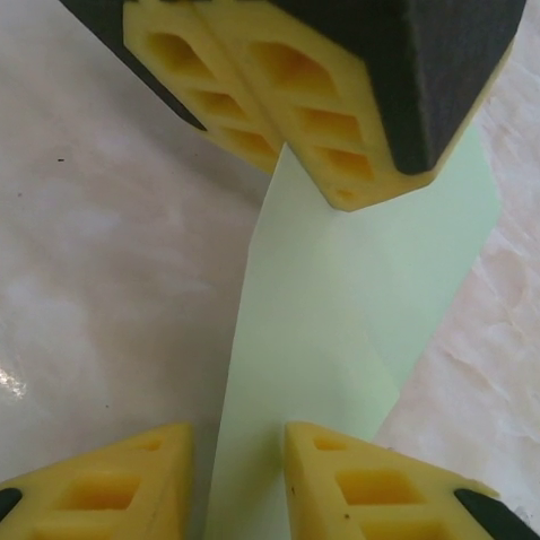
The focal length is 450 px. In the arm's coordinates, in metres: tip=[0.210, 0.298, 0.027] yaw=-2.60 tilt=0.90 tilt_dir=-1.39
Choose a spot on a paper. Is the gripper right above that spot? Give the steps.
Paper: at (348, 293)
Going straight down, the gripper lands at: (219, 444)
Offset right in the picture ≈ 0.042 m
Offset up in the picture ≈ 0.043 m
Picture right, in the arm's axes = (cos(yaw), sin(yaw)) = (cos(-2.60), sin(-2.60)) = (-0.857, -0.516)
Picture up, in the arm's axes = (-sin(yaw), cos(yaw)) = (0.516, -0.857)
Move = offset right * picture right + offset up * picture up = 0.042 * (-0.857, -0.516) + 0.043 * (0.516, -0.857) = (-0.014, -0.059) m
Target = tip + move = (0.210, 0.298) + (-0.014, -0.059) = (0.196, 0.239) m
Length of the move = sqrt((-0.014)^2 + (-0.059)^2) = 0.061 m
Lined up (within 0.02 m)? 0.061 >= 0.02, so no
